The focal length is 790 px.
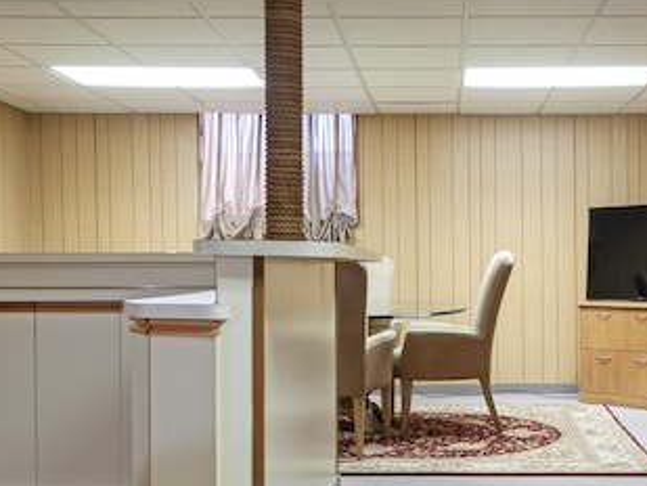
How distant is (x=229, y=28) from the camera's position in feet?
14.3

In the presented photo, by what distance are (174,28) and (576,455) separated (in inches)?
122

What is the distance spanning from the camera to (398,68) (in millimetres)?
5041

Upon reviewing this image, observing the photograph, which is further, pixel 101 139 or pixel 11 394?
pixel 101 139

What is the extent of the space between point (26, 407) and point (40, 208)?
12.8ft

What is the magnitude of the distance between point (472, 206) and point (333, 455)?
11.5 feet

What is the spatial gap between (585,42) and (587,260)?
240cm

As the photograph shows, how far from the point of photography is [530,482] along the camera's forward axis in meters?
3.52

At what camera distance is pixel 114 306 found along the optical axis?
332 centimetres

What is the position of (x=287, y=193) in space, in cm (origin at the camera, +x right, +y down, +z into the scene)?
(-12, -18, 303)

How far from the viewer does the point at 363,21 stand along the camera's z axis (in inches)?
162

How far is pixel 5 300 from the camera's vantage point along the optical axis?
339 cm

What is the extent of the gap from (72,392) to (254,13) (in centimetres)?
200

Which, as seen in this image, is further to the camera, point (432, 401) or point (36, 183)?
point (36, 183)

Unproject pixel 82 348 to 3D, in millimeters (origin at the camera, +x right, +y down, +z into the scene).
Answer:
(-933, 423, 3329)

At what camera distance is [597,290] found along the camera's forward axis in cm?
602

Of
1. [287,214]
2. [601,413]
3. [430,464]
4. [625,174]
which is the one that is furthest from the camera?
[625,174]

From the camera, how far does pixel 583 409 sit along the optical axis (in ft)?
17.5

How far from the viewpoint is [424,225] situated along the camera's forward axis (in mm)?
6521

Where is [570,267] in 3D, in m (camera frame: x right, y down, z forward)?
(2.06, 0.20, 6.33)

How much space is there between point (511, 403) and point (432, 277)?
51.2 inches

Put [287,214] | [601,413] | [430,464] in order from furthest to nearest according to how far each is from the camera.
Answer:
[601,413] > [430,464] > [287,214]

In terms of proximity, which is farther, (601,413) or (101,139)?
(101,139)
